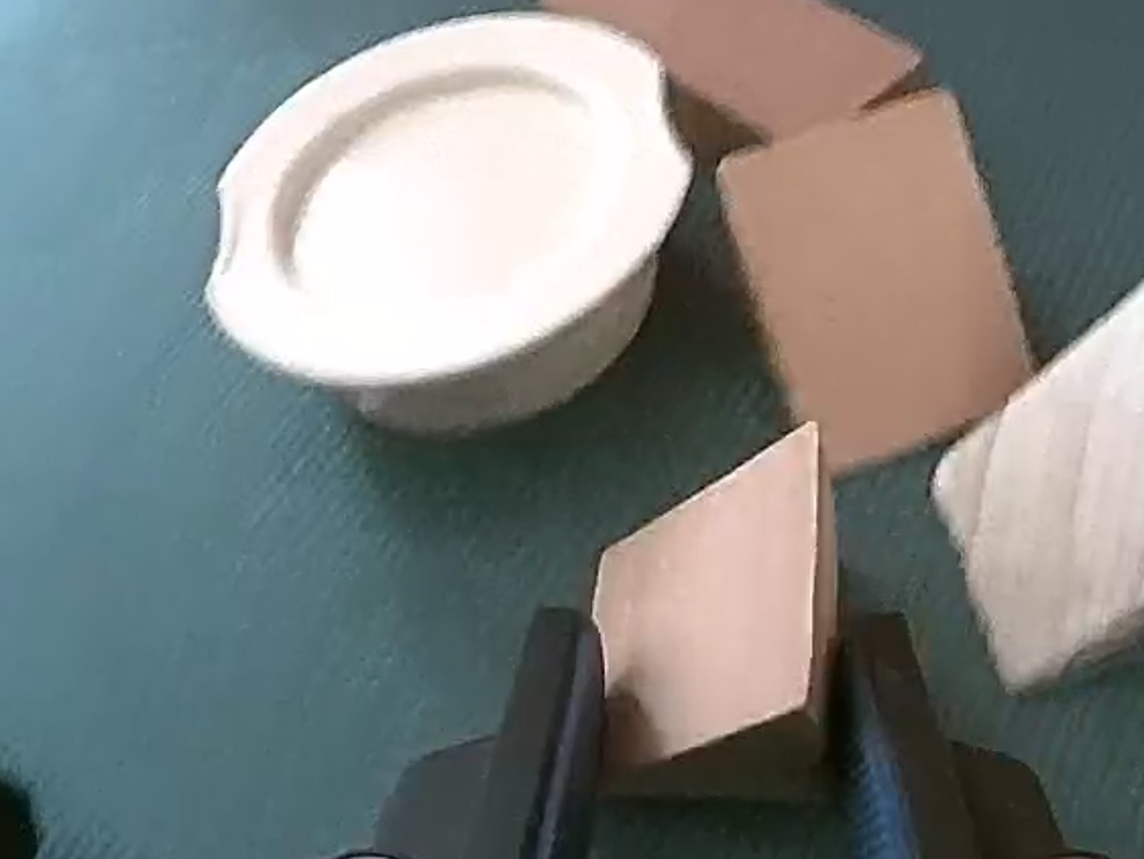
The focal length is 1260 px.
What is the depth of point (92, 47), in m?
0.240
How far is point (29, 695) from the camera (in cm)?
14.1
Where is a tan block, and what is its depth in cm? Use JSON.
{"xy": [721, 597], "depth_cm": 12.0}
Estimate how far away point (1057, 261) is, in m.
0.166
